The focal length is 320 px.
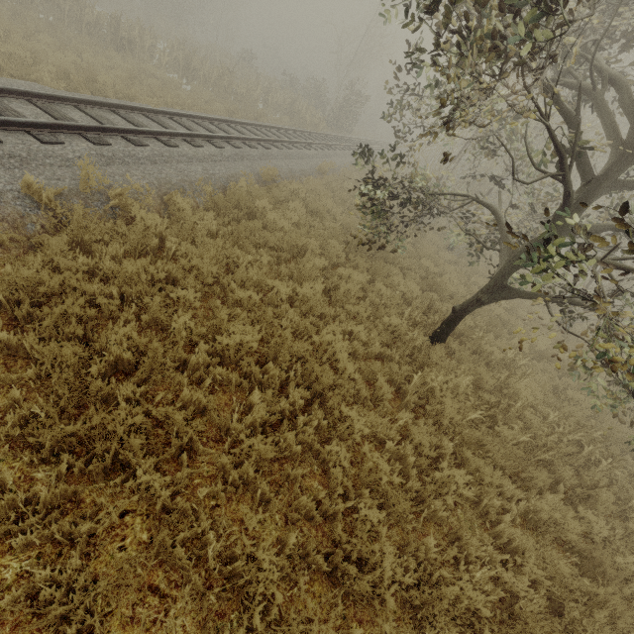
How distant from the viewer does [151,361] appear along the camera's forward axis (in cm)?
402

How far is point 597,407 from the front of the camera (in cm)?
594

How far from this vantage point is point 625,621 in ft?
13.6

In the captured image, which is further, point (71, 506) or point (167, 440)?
point (167, 440)

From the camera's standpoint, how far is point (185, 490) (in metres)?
3.39

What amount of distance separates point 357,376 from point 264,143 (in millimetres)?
11787

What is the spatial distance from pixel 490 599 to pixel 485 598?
6cm

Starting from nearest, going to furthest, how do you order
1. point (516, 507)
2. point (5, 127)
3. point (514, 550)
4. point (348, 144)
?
point (514, 550) < point (516, 507) < point (5, 127) < point (348, 144)

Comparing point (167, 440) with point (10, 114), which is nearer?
point (167, 440)

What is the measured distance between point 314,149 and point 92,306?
15.6 m

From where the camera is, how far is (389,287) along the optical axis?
877cm

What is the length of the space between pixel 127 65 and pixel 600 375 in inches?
854

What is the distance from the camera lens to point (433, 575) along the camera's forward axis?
3607 mm

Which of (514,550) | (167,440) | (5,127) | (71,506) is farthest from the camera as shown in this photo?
(5,127)

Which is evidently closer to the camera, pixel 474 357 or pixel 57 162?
pixel 57 162

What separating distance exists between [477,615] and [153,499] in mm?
3733

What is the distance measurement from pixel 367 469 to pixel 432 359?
10.9ft

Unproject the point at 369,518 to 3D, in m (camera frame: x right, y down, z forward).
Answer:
(0.60, 2.32, 3.65)

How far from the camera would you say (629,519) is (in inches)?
218

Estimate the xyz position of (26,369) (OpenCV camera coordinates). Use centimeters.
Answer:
(-332, 59, 362)

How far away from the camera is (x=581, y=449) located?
644cm

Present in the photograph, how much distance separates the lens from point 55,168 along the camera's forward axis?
5.89 m

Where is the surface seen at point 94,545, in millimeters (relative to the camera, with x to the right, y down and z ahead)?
(-1959, 2012, 2793)
